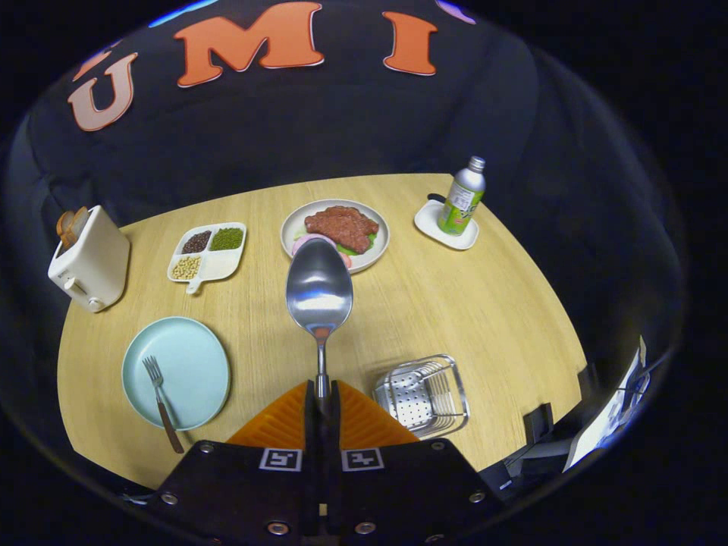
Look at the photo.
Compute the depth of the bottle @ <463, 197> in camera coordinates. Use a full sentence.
From the viewpoint of this photo, the bottle @ <463, 197> is 42.9 centimeters away.

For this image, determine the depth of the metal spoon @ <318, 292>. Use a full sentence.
The z-distance from the camera to the metal spoon @ <318, 292> is 14.9 centimeters.

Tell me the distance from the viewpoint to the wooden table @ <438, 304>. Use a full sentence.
The wooden table @ <438, 304> sits 40.8 centimeters from the camera.

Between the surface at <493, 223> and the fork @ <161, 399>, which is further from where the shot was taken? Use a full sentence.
Given the fork @ <161, 399> and the surface at <493, 223>, the farther one from the lens is the surface at <493, 223>.

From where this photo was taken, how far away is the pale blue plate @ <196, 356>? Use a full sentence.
The pale blue plate @ <196, 356> appears at a camera distance of 29.6 centimeters.

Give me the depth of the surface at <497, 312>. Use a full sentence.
From where the picture was taken, the surface at <497, 312> is about 40.5 centimeters away.

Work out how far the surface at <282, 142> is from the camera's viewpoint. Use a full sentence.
The estimated depth of the surface at <282, 142> from the camera is 55.8 centimeters.

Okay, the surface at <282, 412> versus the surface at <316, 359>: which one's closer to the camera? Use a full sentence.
Of the surface at <282, 412> and the surface at <316, 359>, nearest the camera position is the surface at <282, 412>.

